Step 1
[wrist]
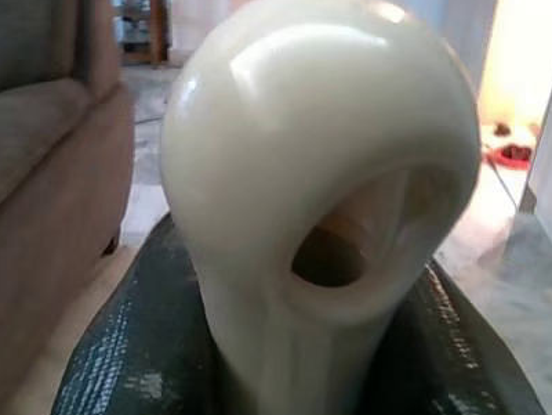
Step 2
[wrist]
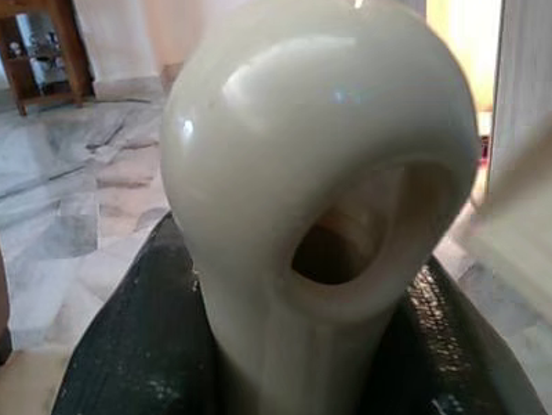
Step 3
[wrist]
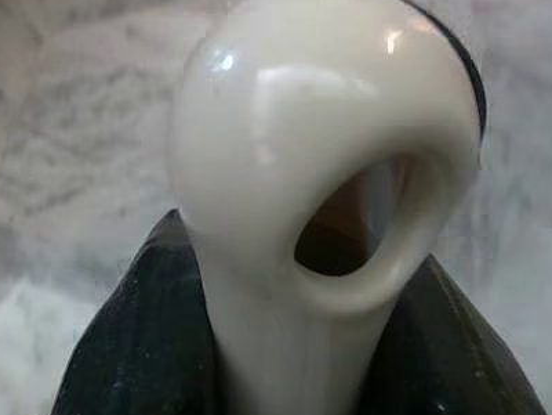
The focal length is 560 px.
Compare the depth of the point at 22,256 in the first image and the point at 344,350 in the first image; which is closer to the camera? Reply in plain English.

That's the point at 344,350 in the first image.

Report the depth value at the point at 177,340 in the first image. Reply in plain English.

It's roughly 6.3cm from the lens.

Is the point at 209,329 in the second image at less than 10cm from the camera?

Yes.

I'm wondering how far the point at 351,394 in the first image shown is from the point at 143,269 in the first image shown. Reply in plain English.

I'd say 2.9cm.

